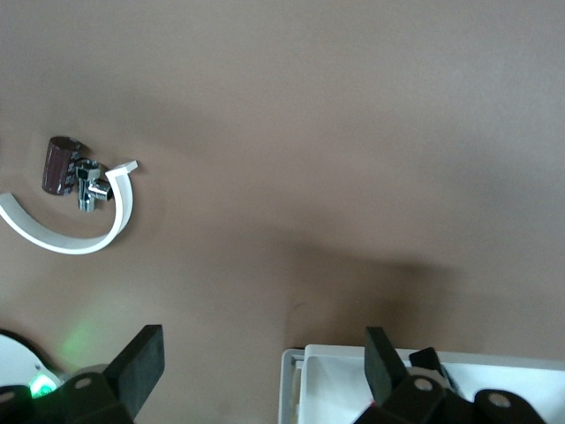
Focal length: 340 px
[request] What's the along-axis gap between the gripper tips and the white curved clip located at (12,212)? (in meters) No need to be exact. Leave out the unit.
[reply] 0.25
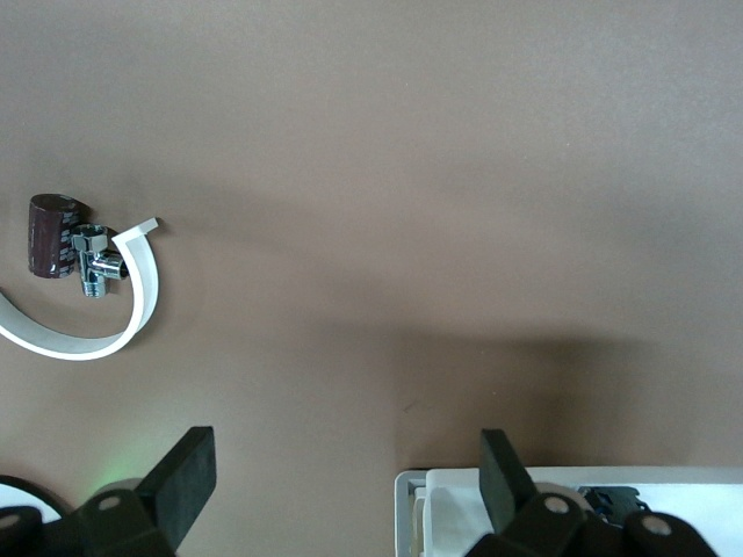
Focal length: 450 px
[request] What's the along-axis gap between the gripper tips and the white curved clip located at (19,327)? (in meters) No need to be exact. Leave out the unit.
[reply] 0.22
